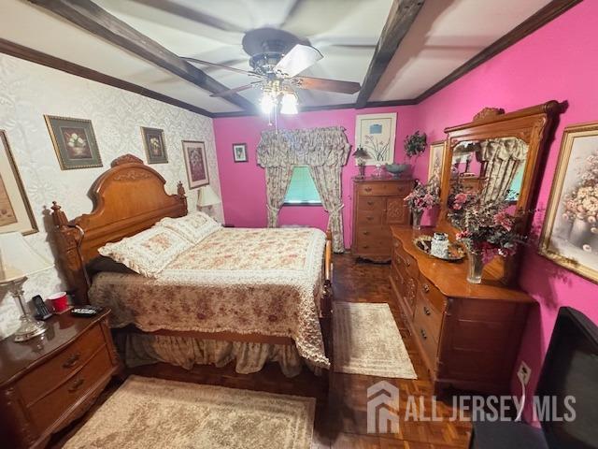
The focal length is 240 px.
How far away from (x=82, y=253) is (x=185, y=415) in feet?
4.80

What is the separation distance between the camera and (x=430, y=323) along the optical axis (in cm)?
178

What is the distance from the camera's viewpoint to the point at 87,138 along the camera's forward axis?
2.05m

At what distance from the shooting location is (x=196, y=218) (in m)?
2.94

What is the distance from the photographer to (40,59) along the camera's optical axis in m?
1.69

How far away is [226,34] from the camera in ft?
5.10

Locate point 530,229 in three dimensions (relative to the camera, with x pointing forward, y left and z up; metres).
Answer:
(1.46, -1.42, -0.03)

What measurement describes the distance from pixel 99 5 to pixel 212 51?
2.26ft

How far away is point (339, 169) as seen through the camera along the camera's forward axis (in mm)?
3857

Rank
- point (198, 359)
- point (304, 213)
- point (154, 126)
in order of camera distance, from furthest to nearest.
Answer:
point (304, 213)
point (154, 126)
point (198, 359)

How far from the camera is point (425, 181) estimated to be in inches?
124

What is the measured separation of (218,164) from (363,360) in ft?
12.1

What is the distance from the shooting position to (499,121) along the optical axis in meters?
1.66

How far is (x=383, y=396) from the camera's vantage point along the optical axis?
68.1 inches

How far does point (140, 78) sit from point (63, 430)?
9.25 ft

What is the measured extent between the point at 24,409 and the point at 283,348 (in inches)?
57.7

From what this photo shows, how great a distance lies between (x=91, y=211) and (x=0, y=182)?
635 millimetres

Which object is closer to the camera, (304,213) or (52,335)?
(52,335)

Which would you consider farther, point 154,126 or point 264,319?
point 154,126

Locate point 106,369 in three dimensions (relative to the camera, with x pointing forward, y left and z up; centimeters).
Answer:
(174, 141, -106)

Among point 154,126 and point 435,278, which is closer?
point 435,278

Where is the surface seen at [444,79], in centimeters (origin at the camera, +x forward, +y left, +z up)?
(247, -151, 151)

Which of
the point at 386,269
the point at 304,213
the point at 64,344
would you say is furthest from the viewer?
the point at 304,213
